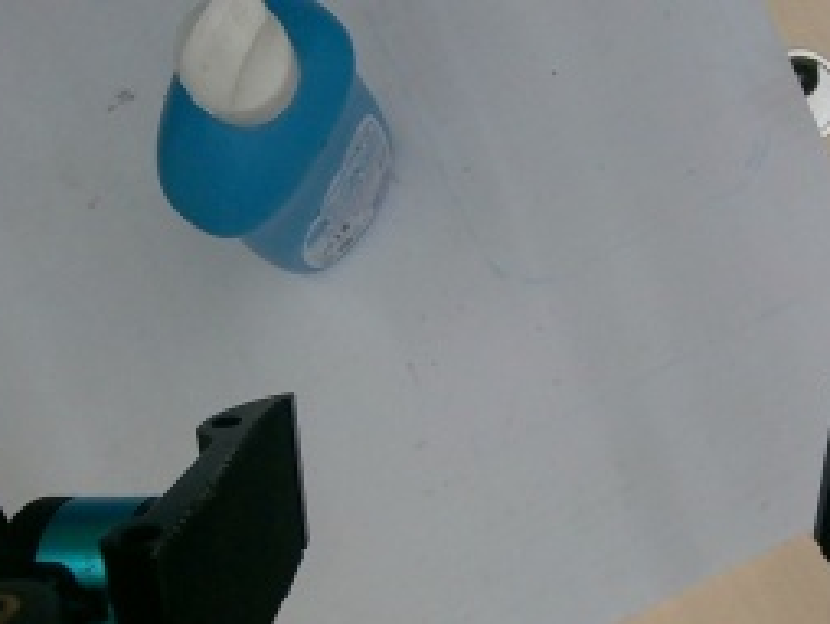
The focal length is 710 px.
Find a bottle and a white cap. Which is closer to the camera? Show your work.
Bottle: pixel (272, 122), depth ~ 21.7 cm
White cap: pixel (240, 66), depth ~ 19.5 cm
Comparison: 19.5 < 21.7
Answer: white cap
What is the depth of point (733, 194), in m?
0.398
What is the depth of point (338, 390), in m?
0.394
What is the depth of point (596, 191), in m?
0.394
